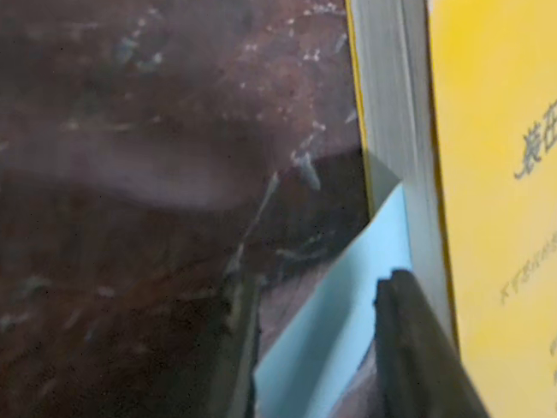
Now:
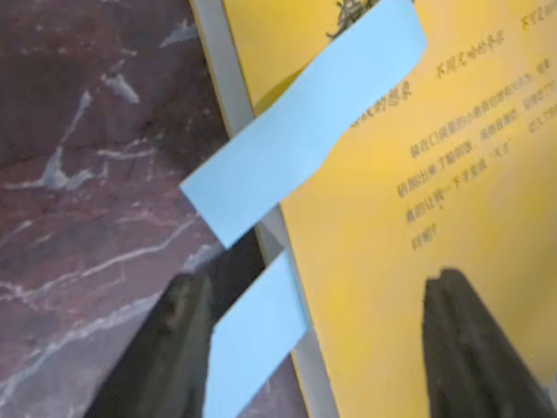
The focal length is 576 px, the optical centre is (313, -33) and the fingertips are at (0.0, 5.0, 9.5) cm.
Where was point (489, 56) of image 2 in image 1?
out of view
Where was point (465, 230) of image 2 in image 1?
out of view
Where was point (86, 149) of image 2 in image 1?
[266, 247]
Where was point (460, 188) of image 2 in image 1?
out of view
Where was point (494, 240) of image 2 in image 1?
out of view
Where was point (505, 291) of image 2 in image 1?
out of view
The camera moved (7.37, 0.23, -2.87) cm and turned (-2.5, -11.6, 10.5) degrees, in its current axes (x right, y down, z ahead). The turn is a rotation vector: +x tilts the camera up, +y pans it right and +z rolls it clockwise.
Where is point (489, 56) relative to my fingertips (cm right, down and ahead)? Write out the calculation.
Same point in image 1: out of view, so can't triangulate
Depth by eye ≈ 17.8 cm
Right of the camera ≈ 5.4 cm
Down from the camera ≈ 2.6 cm
From the fingertips = (right, down, depth) − fingertips = (5.4, 2.6, 17.8) − (0.0, 5.0, 9.5) = (5.4, -2.4, 8.3) cm
Would the fingertips close on that exact spot? no
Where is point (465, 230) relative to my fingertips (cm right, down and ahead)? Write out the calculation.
Same point in image 1: out of view, so can't triangulate
Depth by eye ≈ 16.7 cm
Right of the camera ≈ 4.4 cm
Down from the camera ≈ 7.1 cm
From the fingertips = (right, down, depth) − fingertips = (4.4, 7.1, 16.7) − (0.0, 5.0, 9.5) = (4.4, 2.1, 7.2) cm
Would the fingertips close on that exact spot? no
